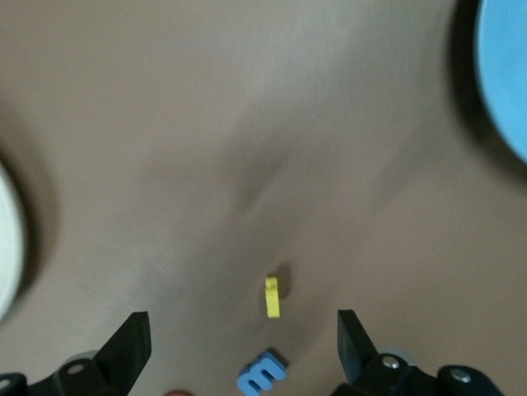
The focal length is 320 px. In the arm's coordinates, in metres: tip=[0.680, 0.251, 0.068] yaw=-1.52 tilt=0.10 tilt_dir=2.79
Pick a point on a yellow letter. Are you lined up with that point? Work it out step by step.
Yellow letter: at (273, 297)
Going straight down, the gripper lands at: (253, 260)
Gap right in the picture: about 0.015 m
Gap up in the picture: about -0.019 m
Picture right, in the arm's axes = (cos(yaw), sin(yaw)) = (cos(-1.52), sin(-1.52)) = (0.051, -0.999)
Picture up, in the arm's axes = (-sin(yaw), cos(yaw)) = (0.999, 0.051)
Move = gap right * picture right + gap up * picture up = 0.015 * (0.051, -0.999) + (-0.019) * (0.999, 0.051) = (-0.018, -0.016) m
Goal = tip + move = (0.680, 0.251) + (-0.018, -0.016) = (0.662, 0.235) m
Distance to move = sqrt((-0.018)^2 + (-0.016)^2) = 0.024 m
Lined up (within 0.02 m)? 0.024 >= 0.02, so no
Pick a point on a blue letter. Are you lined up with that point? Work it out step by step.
Blue letter: at (263, 373)
Going straight down, the gripper lands at: (253, 260)
Gap right in the picture: about 0.007 m
Gap up in the picture: about -0.092 m
Picture right, in the arm's axes = (cos(yaw), sin(yaw)) = (cos(-1.52), sin(-1.52)) = (0.051, -0.999)
Picture up, in the arm's axes = (-sin(yaw), cos(yaw)) = (0.999, 0.051)
Move = gap right * picture right + gap up * picture up = 0.007 * (0.051, -0.999) + (-0.092) * (0.999, 0.051) = (-0.092, -0.012) m
Goal = tip + move = (0.680, 0.251) + (-0.092, -0.012) = (0.588, 0.239) m
Distance to move = sqrt((-0.092)^2 + (-0.012)^2) = 0.093 m
Lined up (within 0.02 m)? 0.093 >= 0.02, so no
